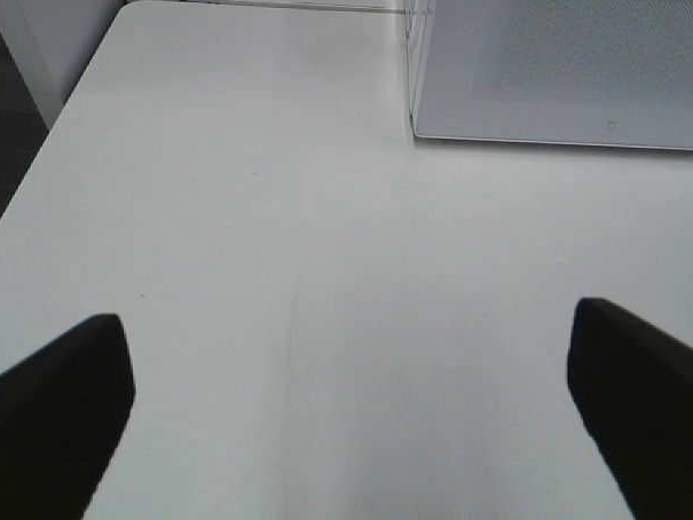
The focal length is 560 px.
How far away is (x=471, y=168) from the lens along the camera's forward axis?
523mm

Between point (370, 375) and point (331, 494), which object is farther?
point (370, 375)

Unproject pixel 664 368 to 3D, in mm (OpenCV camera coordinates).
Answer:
(51, 17, 93)

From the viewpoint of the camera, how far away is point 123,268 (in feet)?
1.467

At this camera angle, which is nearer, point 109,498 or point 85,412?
point 85,412

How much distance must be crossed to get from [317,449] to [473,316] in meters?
0.150

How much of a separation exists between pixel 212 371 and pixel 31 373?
31.2 centimetres

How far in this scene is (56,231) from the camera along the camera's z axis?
46.8cm

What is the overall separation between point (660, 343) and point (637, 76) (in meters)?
0.440

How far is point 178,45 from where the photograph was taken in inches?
25.14

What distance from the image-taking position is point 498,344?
16.24 inches

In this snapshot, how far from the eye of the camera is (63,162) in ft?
1.703

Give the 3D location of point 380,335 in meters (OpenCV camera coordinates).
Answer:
(0.025, 0.055, 0.415)

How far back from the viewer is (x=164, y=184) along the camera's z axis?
50.3 cm

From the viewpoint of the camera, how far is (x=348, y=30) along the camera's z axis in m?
0.665

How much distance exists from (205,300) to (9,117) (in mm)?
1517

